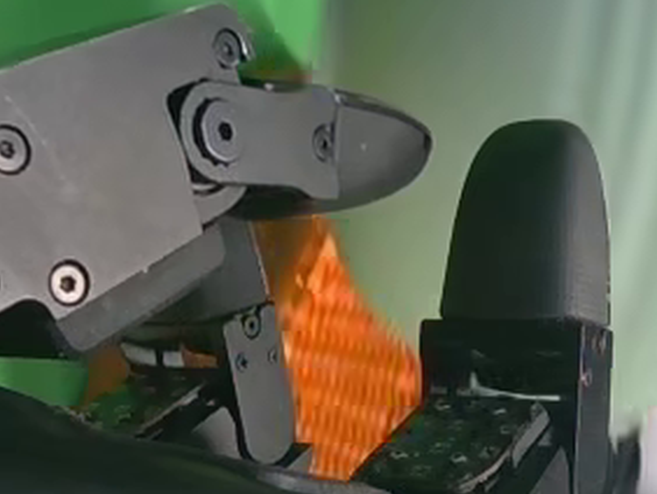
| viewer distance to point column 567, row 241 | 145 millimeters |
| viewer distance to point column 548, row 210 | 148 millimeters |
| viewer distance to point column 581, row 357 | 138 millimeters |
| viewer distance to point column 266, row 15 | 462 millimeters |
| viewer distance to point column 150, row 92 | 107 millimeters |
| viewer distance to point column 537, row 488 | 123 millimeters |
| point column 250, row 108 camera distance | 122 millimeters |
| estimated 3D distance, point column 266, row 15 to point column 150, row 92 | 367 millimeters |
